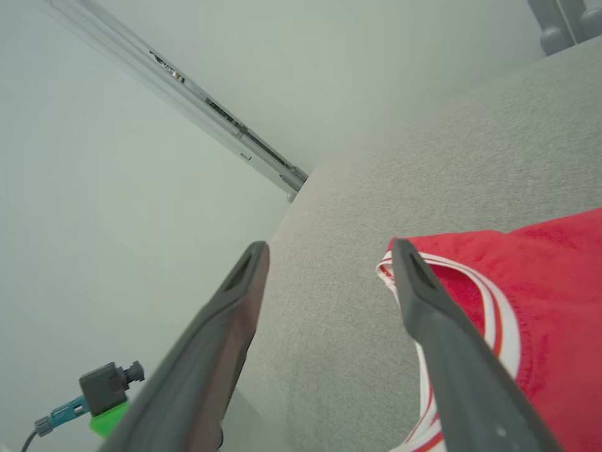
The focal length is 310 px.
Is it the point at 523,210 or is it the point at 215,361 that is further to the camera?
the point at 523,210

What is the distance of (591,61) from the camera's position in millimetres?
261

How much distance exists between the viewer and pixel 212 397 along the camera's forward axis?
0.214 ft

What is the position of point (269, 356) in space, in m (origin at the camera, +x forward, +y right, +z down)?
(0.424, -0.042, 0.178)

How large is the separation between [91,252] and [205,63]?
65.9cm

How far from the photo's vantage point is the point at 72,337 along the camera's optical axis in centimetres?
84.1

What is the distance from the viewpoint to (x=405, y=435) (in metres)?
0.225

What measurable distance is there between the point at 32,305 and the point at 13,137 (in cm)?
42.7

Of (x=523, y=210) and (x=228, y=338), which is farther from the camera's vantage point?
(x=523, y=210)

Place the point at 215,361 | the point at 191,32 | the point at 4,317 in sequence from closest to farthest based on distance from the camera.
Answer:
the point at 215,361, the point at 4,317, the point at 191,32

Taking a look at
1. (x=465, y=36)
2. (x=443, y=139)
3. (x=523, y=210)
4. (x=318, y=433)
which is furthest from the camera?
(x=465, y=36)

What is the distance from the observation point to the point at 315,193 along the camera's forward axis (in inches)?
23.07

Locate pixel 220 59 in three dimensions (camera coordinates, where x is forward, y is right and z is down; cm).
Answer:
(95.7, -24.7, -50.9)

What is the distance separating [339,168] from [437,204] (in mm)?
271

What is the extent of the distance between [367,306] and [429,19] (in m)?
0.631

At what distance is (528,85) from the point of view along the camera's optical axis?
306 mm

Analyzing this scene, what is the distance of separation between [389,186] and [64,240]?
0.870 metres

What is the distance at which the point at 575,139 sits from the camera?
0.751ft

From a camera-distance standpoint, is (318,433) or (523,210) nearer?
(523,210)

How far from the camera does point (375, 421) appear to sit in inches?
9.97

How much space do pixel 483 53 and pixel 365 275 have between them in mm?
600

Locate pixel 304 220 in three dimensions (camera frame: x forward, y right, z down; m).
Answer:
(0.557, 0.007, -0.009)

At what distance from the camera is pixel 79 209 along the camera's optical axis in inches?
33.84
